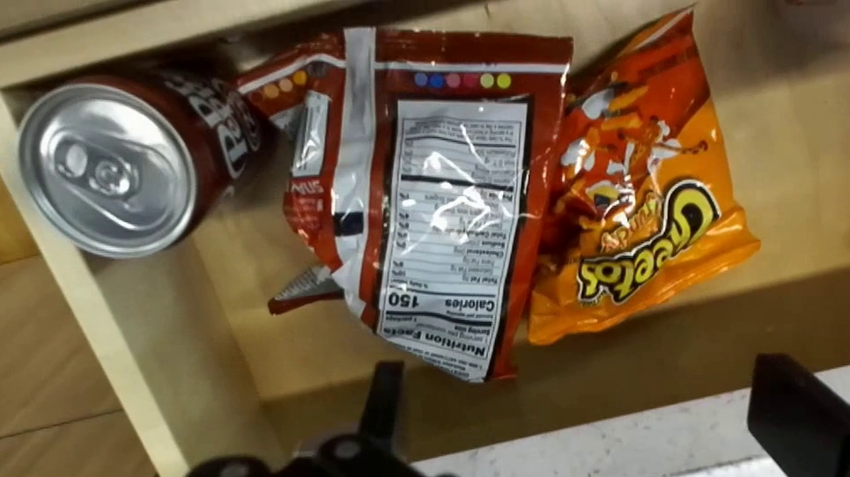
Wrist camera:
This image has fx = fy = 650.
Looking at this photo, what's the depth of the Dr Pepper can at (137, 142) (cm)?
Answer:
19.8 centimetres.
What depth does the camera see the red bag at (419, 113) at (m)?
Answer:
0.237 metres.
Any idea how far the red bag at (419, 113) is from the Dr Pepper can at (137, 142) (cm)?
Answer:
9.5 centimetres.
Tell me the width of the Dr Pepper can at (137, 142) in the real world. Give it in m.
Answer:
0.072 metres.
